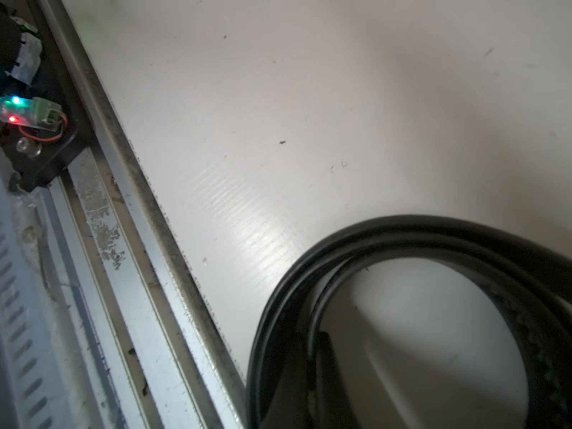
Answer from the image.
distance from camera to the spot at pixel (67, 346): 0.164 metres
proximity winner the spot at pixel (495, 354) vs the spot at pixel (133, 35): the spot at pixel (495, 354)
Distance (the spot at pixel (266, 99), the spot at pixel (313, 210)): 0.070 metres
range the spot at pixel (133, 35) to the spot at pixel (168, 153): 0.104 metres
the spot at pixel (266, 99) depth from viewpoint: 0.144 metres
